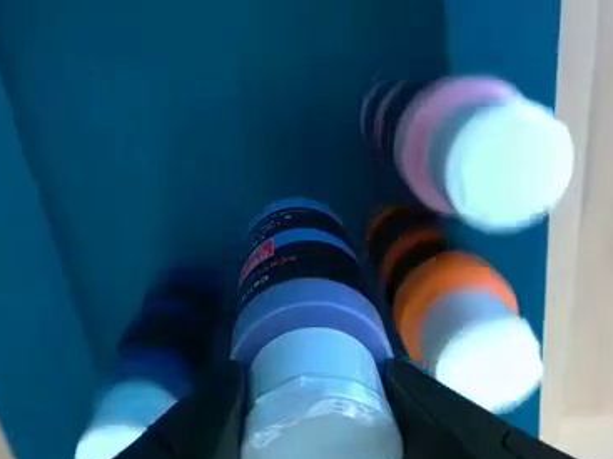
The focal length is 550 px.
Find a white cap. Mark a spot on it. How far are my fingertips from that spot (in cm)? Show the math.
Where the fingertips would meet: at (325, 389), depth ≈ 10.9 cm
White cap: at (321, 439), depth ≈ 8.7 cm
Ahead = object depth − fingertip depth = 8.7 − 10.9 = -2.2 cm
Right of the fingertips ≈ -0.3 cm
Down from the fingertips ≈ 0.4 cm
Straight-line distance = √(ahead² + right² + down²) = √((-2.2)² + (-0.3)² + 0.4²) = 2.3 cm
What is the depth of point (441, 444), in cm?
7.7
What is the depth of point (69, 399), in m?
0.232
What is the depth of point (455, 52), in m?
0.193
